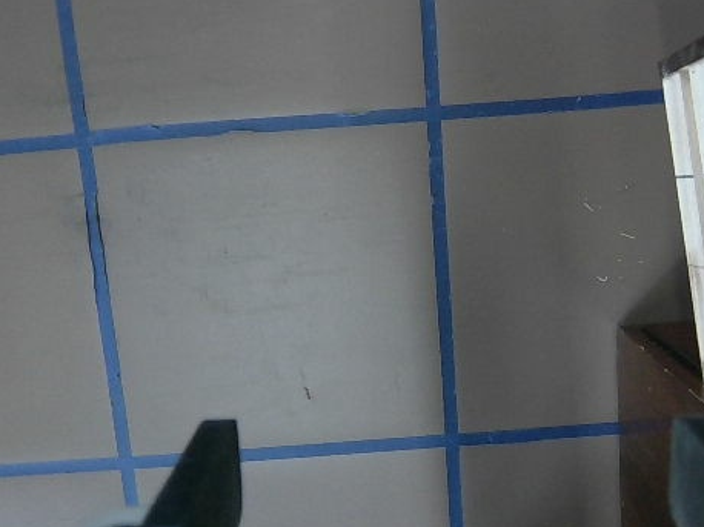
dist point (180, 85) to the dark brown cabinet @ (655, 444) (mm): 395
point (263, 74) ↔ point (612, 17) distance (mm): 240
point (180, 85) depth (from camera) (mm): 489
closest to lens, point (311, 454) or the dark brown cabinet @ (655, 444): dark brown cabinet @ (655, 444)
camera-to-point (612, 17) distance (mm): 463
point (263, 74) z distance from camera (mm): 484
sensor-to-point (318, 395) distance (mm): 518
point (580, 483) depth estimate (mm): 519
